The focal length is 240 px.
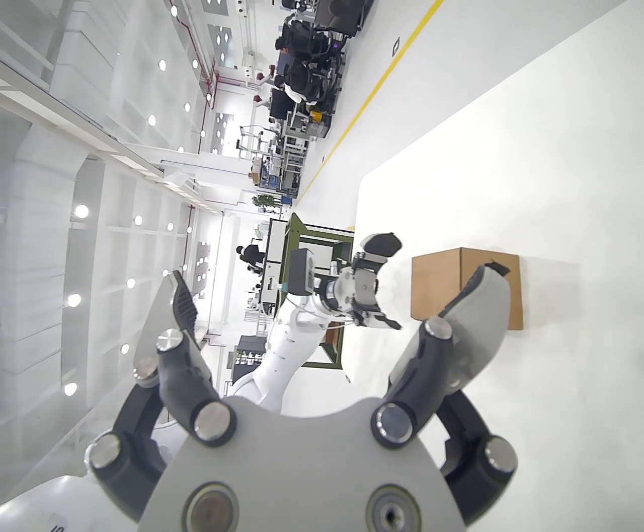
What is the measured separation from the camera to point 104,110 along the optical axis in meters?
3.772

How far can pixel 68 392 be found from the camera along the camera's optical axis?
11.265 feet

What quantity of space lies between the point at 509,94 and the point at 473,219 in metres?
0.161

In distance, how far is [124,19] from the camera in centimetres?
370.9

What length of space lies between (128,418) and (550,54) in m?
0.440

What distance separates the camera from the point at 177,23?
4834mm

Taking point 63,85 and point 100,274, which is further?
point 100,274

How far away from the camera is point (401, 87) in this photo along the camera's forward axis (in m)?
1.680

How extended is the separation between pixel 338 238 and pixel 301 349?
68.0 cm

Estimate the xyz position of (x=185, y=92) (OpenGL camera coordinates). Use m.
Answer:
(-3.060, 3.751, -5.542)

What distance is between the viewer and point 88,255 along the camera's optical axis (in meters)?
3.844

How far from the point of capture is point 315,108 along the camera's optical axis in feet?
10.439

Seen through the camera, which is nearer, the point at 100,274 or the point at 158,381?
the point at 158,381

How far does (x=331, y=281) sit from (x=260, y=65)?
6.735 m

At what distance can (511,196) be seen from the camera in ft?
0.884

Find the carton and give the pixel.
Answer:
[437, 283]

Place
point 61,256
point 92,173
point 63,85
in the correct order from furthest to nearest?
1. point 92,173
2. point 61,256
3. point 63,85

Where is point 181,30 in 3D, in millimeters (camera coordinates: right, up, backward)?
(-2930, 4845, -4976)
